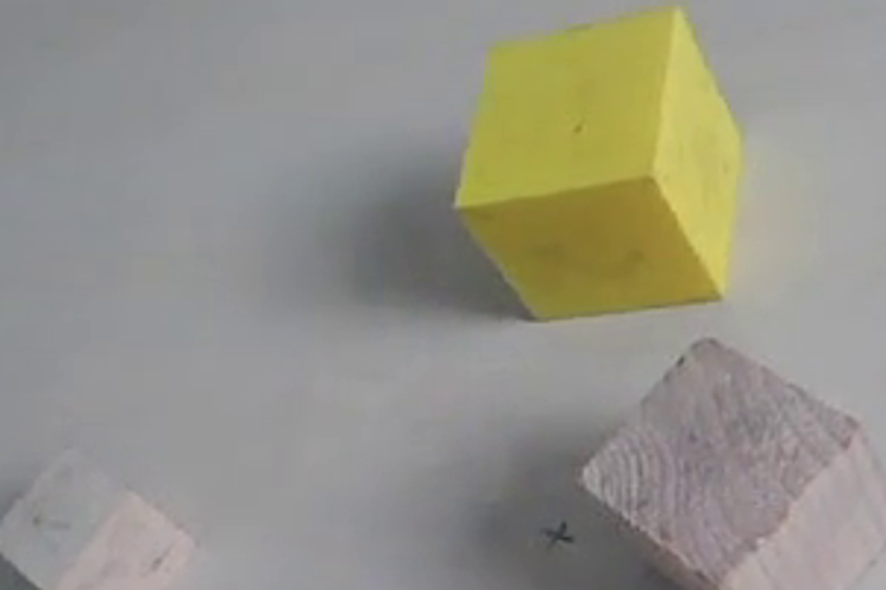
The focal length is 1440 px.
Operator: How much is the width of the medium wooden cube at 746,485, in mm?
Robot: About 68 millimeters.
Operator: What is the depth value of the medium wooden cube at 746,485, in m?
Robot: About 0.327 meters.
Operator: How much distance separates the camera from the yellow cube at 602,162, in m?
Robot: About 0.385 meters.
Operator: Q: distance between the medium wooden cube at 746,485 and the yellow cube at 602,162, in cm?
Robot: About 10.3 centimeters.
